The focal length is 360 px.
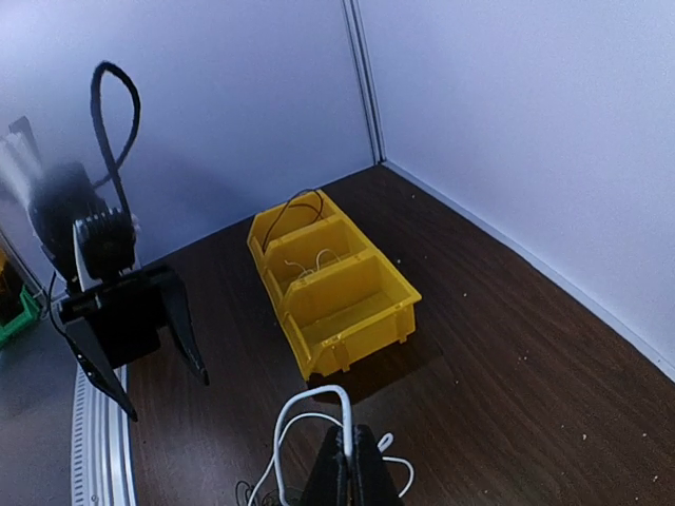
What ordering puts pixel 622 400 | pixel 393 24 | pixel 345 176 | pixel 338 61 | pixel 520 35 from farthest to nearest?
pixel 345 176 → pixel 338 61 → pixel 393 24 → pixel 520 35 → pixel 622 400

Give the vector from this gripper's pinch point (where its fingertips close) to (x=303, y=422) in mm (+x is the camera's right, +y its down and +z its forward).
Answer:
(-52, 165, 329)

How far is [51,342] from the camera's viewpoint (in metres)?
0.62

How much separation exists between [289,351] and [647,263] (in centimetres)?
52.6

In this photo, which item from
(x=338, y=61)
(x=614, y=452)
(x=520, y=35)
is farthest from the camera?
(x=338, y=61)

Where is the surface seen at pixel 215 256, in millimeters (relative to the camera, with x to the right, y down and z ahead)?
(-275, 13, 745)

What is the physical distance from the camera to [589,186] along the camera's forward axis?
0.41 m

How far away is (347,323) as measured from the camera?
0.54 metres

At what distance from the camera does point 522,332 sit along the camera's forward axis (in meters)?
0.46

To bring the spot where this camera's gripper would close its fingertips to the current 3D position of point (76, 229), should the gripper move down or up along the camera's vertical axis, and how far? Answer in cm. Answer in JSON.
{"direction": "up", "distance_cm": 6.7}

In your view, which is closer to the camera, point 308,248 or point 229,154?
point 308,248

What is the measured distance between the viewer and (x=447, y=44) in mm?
546

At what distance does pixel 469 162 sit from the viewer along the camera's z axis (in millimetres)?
649

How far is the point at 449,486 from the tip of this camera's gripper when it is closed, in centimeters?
32.8

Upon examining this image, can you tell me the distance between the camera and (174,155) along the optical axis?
747mm

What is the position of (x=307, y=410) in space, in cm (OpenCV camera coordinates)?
(-4.6, 20.8, 43.4)

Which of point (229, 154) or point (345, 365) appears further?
point (229, 154)

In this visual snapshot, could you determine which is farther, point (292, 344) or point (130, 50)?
point (130, 50)

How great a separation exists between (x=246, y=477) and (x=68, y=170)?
1.277 feet

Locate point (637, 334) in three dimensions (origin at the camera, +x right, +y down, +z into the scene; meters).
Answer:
(0.440, 0.125, 0.398)

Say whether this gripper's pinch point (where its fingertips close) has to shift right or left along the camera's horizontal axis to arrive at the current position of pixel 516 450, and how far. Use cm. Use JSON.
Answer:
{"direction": "right", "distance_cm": 19.7}

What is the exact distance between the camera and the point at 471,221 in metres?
0.67

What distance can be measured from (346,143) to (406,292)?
23.10 inches

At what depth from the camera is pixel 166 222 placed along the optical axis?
0.82 meters

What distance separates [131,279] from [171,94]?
60.6 cm

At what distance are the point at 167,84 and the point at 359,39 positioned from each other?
1.529ft

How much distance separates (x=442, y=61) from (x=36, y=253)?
1026mm
